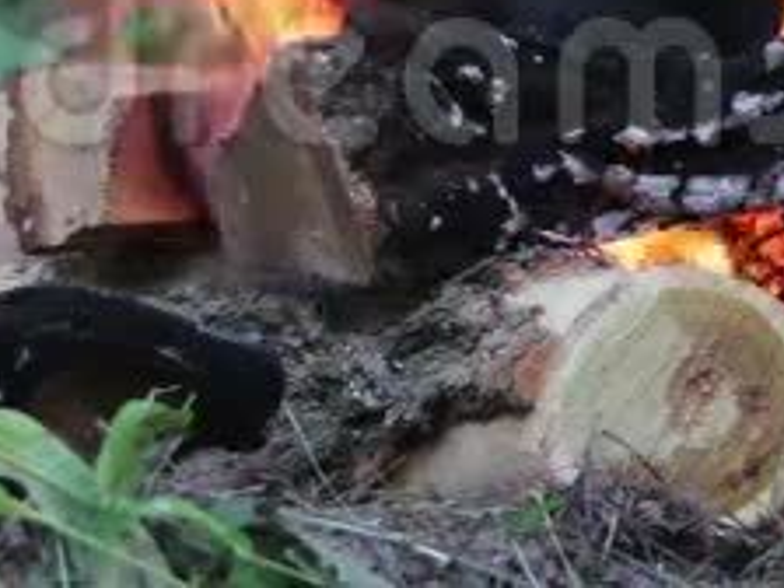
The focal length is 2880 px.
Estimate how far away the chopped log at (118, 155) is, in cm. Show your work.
Edge pixels: (5, 207), (205, 207)
Actual size: about 21.9 cm
Size in pixels = 205 - 5 = 200 px
Distance = focal length * actual size / size in pixels = 2880 * 21.9 / 200 = 315.4 cm
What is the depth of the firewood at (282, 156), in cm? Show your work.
Edge pixels: (267, 69), (372, 283)
Actual size: about 24.3 cm
Size in pixels = sqrt((372 - 267)^2 + (283 - 69)^2) = 238 px
Distance = focal length * actual size / size in pixels = 2880 * 24.3 / 238 = 294.1 cm
